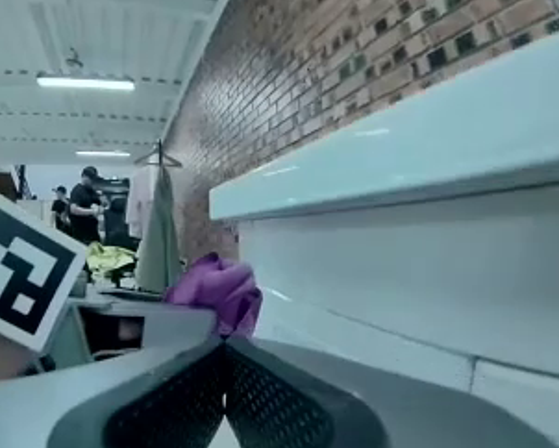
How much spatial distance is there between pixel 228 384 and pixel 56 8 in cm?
332.4

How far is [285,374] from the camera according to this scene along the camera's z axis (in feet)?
0.269

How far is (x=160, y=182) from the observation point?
2.017 m

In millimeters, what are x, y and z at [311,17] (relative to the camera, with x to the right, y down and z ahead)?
(155, -798, 943)

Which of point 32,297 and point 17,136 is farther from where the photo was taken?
point 17,136

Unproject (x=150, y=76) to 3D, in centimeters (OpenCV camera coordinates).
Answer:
(-168.7, -199.6, 319.9)

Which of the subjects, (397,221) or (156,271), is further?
(156,271)

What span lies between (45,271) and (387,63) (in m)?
0.856

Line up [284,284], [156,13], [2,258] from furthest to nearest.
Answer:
[156,13], [284,284], [2,258]

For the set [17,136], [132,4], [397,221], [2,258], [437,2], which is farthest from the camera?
[17,136]

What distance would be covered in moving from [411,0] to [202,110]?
207.5cm

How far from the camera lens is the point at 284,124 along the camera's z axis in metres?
1.176

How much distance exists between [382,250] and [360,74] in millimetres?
765

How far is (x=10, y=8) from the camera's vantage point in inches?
56.58

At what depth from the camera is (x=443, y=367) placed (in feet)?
0.526

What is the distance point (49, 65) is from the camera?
2454 millimetres

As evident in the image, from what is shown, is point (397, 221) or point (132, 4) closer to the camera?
point (397, 221)

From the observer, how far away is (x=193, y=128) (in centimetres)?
258.0

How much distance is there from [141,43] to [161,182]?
1.878m

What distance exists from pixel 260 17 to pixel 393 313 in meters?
1.627

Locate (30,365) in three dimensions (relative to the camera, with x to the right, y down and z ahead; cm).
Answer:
(-14.3, 9.0, 11.8)

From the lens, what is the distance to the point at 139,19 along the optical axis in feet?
7.038

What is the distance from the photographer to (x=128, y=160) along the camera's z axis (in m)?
4.678
